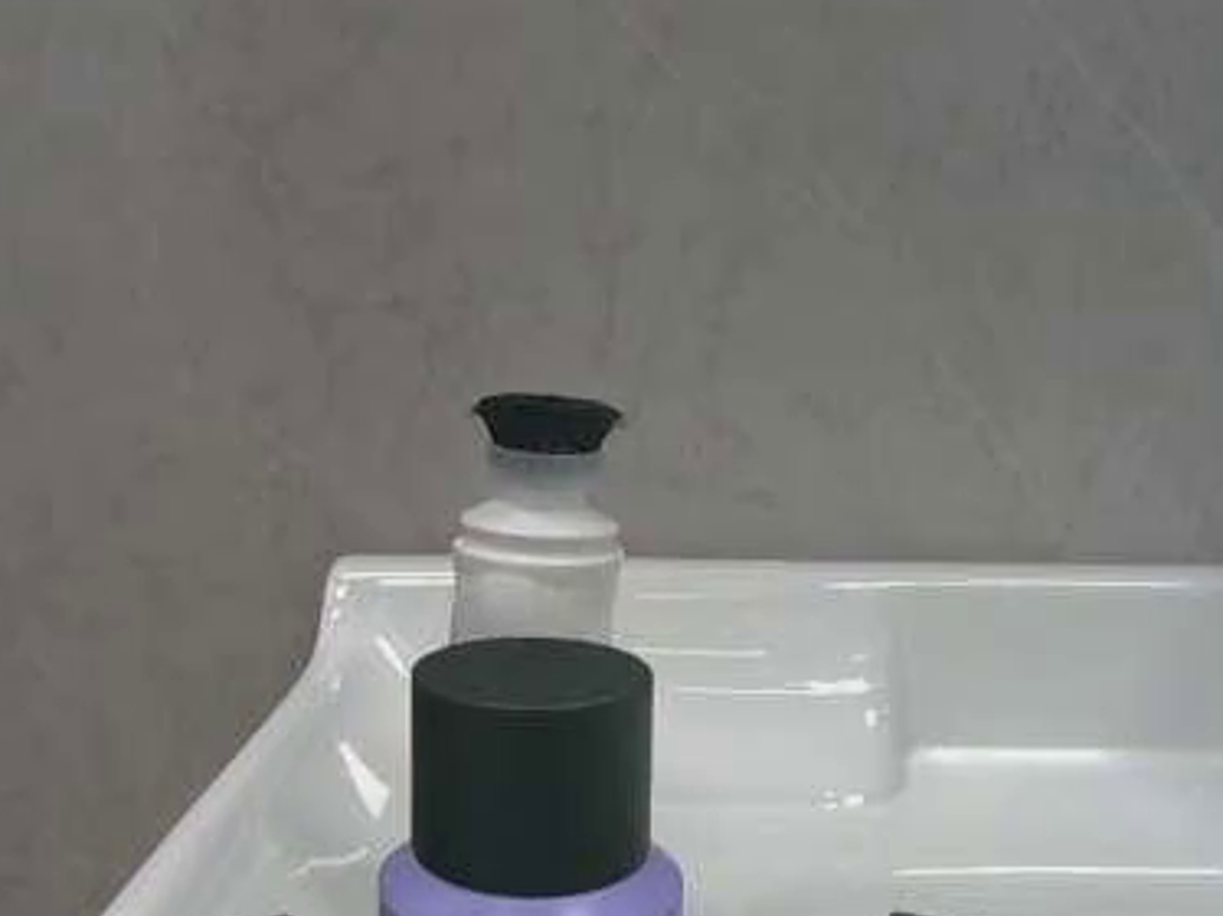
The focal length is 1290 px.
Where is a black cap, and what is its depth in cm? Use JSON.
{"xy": [534, 727], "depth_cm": 16.8}
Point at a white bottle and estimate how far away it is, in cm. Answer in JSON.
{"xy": [534, 554], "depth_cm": 28.1}
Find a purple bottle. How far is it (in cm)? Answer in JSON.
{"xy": [534, 904], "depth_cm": 16.9}
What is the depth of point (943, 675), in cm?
48.0
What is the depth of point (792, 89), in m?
0.46
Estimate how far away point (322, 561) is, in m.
0.52
